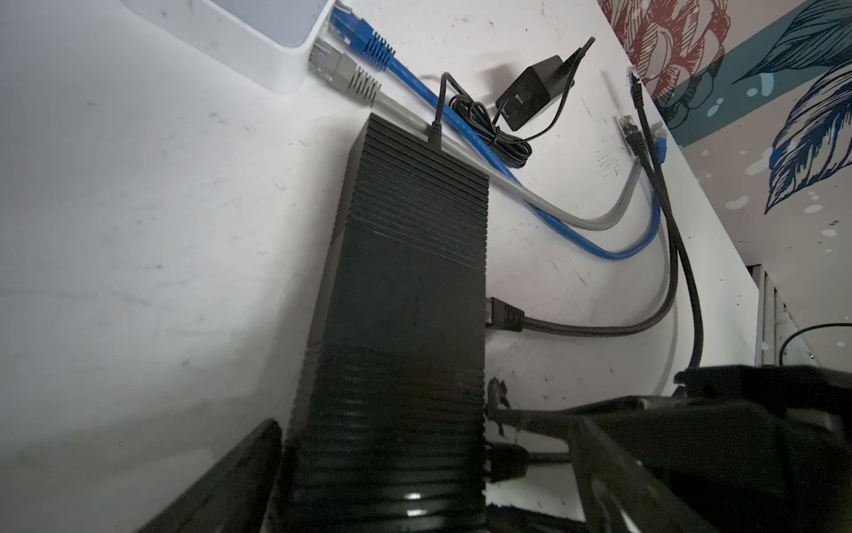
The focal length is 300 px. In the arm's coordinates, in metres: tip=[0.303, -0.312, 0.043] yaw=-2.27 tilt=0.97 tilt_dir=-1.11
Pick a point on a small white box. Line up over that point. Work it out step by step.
Small white box: at (258, 36)
Spot straight below the gripper: (414, 431)
Offset right in the picture ≈ -0.069 m
Offset up in the picture ≈ 0.127 m
Picture right, in the arm's axes = (cos(yaw), sin(yaw)) = (cos(-2.27), sin(-2.27)) = (-0.644, -0.765)
Picture up, in the arm's axes = (-sin(yaw), cos(yaw)) = (0.765, -0.644)
Move = offset right · picture right + offset up · picture up = -0.069 · (-0.644, -0.765) + 0.127 · (0.765, -0.644) = (0.142, -0.029) m
New position = tip + move = (0.303, -0.312) + (0.142, -0.029) = (0.445, -0.341) m
Length of the move = √(0.142² + (-0.029)²) = 0.145 m
Lined up to begin with (within 0.02 m)? 0.145 ≥ 0.02, so no
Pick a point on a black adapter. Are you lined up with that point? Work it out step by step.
Black adapter: at (537, 87)
Spot straight below the gripper: (414, 431)
Offset right in the picture ≈ 0.090 m
Offset up in the picture ≈ 0.190 m
Picture right, in the arm's axes = (cos(yaw), sin(yaw)) = (cos(-2.27), sin(-2.27)) = (-0.644, -0.765)
Picture up, in the arm's axes = (-sin(yaw), cos(yaw)) = (0.765, -0.644)
Move = offset right · picture right + offset up · picture up = 0.090 · (-0.644, -0.765) + 0.190 · (0.765, -0.644) = (0.087, -0.191) m
New position = tip + move = (0.303, -0.312) + (0.087, -0.191) = (0.390, -0.503) m
Length of the move = √(0.087² + (-0.191)²) = 0.210 m
Lined up (within 0.02 m)? 0.210 ≥ 0.02, so no
